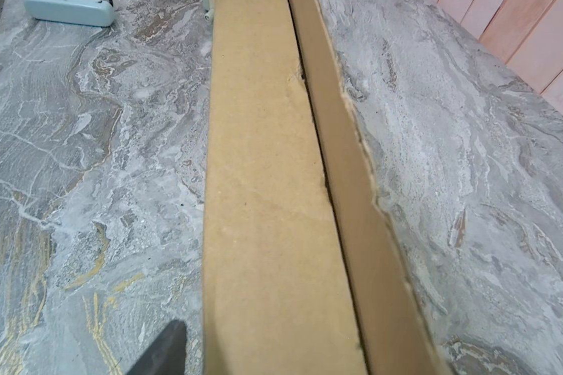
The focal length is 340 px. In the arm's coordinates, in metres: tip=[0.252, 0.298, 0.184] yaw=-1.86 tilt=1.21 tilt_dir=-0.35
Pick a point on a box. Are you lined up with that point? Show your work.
Box: at (284, 252)
Going straight down, the gripper lands at: (285, 336)
Offset right in the image ≈ 0.000 m
Offset up in the image ≈ 0.024 m
Image right, in the arm's axes = (cos(yaw), sin(yaw)) = (cos(-1.86), sin(-1.86)) = (-0.285, -0.958)
Image up, in the arm's axes = (-sin(yaw), cos(yaw)) = (0.958, -0.285)
Move = offset right · image right + offset up · image up = 0.000 · (-0.285, -0.958) + 0.024 · (0.958, -0.285) = (0.023, -0.007) m
Goal = tip + move = (0.252, 0.298) + (0.023, -0.007) = (0.275, 0.291) m
Length of the move = √(0.023² + (-0.007)²) = 0.024 m
Lined up (within 0.02 m)? 0.024 ≥ 0.02, so no
